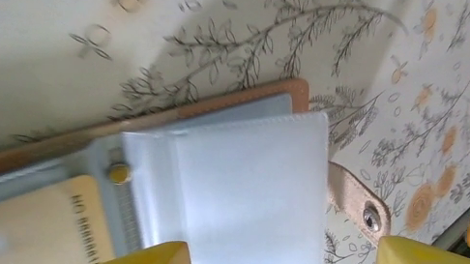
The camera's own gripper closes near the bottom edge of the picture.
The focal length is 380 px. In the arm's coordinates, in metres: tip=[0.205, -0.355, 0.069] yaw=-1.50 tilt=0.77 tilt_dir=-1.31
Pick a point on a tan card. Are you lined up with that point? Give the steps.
Tan card: at (40, 235)
Going straight down, the gripper lands at: (202, 202)
Gap right in the image ≈ -0.043 m
Gap up in the image ≈ 0.005 m (as if seen from straight overhead; perspective puts the point's pixel below the landing spot)
Image right, in the arm's axes = (cos(yaw), sin(yaw)) = (cos(-1.50), sin(-1.50)) = (0.071, -0.997)
Image up, in the arm's axes = (-sin(yaw), cos(yaw)) = (0.997, 0.071)
Move = gap right × image right + gap up × image up = -0.043 × (0.071, -0.997) + 0.005 × (0.997, 0.071) = (0.002, 0.043) m
Target = tip + move = (0.205, -0.355) + (0.002, 0.043) = (0.207, -0.312) m
Length of the move = √(0.002² + 0.043²) = 0.043 m
Lined up (within 0.02 m)? 0.043 ≥ 0.02, so no
